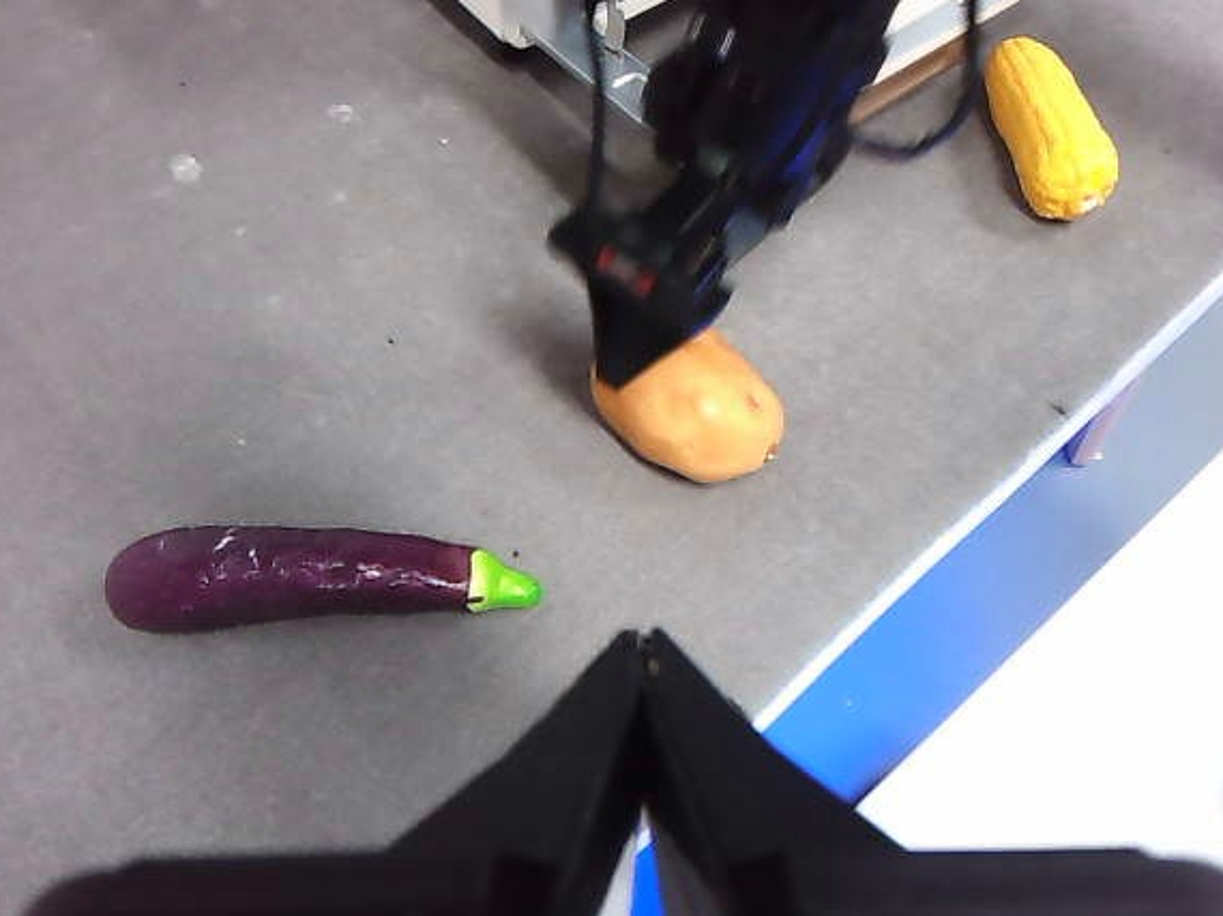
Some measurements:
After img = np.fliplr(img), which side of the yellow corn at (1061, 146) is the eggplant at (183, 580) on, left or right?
right

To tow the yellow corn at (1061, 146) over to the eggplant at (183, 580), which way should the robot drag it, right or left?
left

